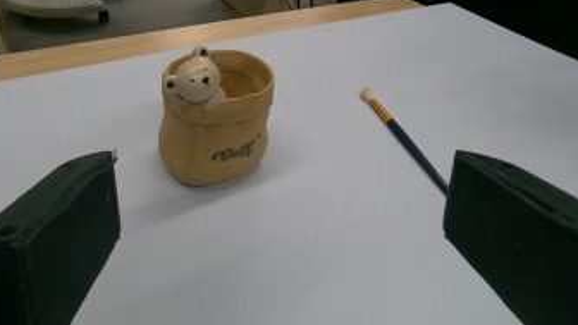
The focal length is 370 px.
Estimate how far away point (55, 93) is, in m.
0.356
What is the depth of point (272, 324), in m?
0.208
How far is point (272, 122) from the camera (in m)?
0.348
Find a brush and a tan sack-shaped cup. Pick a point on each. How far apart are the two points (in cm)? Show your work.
Brush: pixel (367, 93), depth ≈ 38.9 cm
Tan sack-shaped cup: pixel (215, 81), depth ≈ 22.2 cm
Offset in the image plane ≈ 14.8 cm
Depth offset = 38.9 - 22.2 = 16.7 cm
Straight-line distance = sqrt(offset in the image plane^2 + depth offset^2) = sqrt(14.8^2 + 16.7^2) = 22.3 cm
